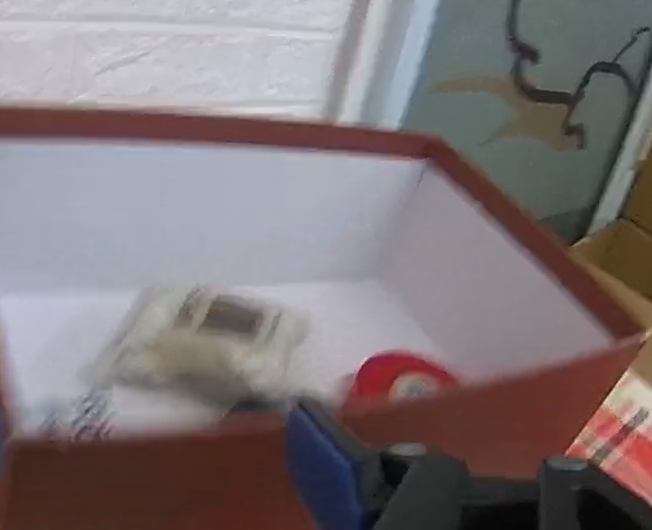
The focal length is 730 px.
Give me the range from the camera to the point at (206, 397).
30.7 centimetres
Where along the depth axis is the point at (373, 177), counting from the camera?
41.7 centimetres
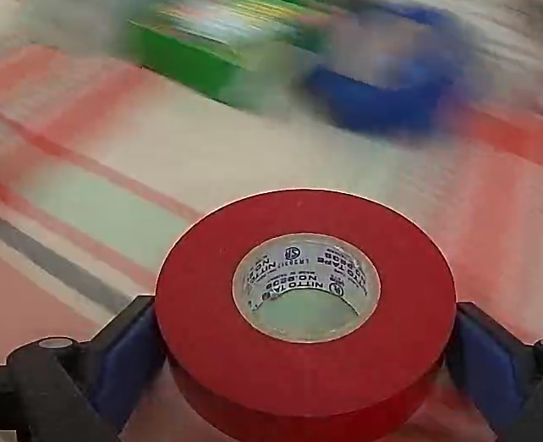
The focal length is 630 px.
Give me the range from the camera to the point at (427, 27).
22.0 centimetres
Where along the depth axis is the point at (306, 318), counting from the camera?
12.2 centimetres
